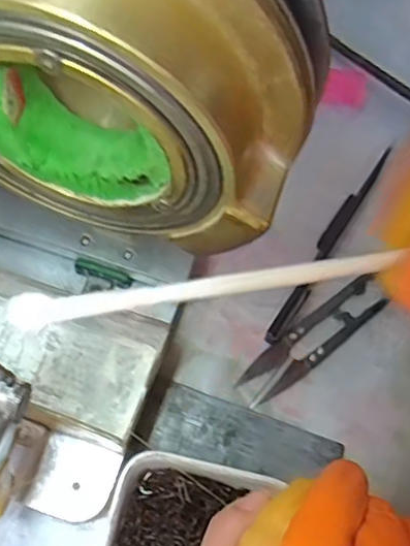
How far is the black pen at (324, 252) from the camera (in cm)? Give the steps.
Edges: (386, 148), (271, 344)
True size across the line of sight ~ 11.7 cm
Size in pixels = sqrt((386 - 271)**2 + (344 - 148)**2) = 227 px
Focal length ~ 610 px
Distance from the camera = focal length * true size / size in pixels = 610 * 11.7 / 227 = 31.4 cm
